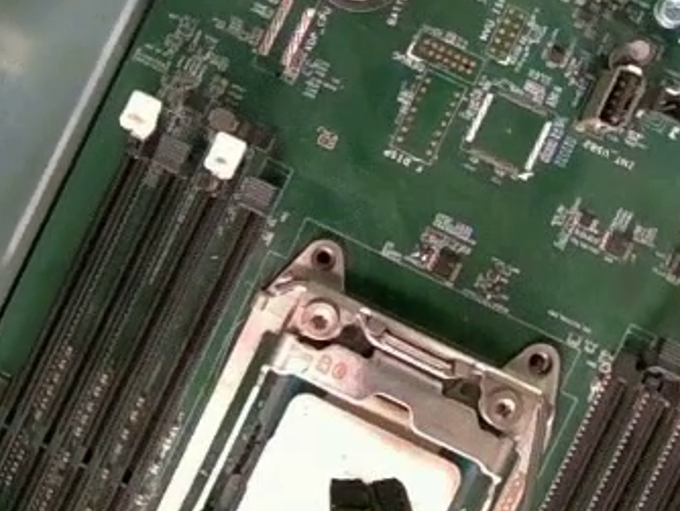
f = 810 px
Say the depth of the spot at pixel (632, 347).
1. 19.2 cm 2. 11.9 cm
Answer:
1. 19.2 cm
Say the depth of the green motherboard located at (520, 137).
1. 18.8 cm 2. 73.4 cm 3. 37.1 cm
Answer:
1. 18.8 cm
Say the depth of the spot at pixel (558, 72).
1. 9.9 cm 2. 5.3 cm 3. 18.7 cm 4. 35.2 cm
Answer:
3. 18.7 cm
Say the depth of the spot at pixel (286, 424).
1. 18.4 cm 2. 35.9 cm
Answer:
1. 18.4 cm
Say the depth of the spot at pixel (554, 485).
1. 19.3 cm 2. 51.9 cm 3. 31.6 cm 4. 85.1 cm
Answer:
1. 19.3 cm
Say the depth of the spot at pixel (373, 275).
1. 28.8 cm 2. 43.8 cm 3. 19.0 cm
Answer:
3. 19.0 cm
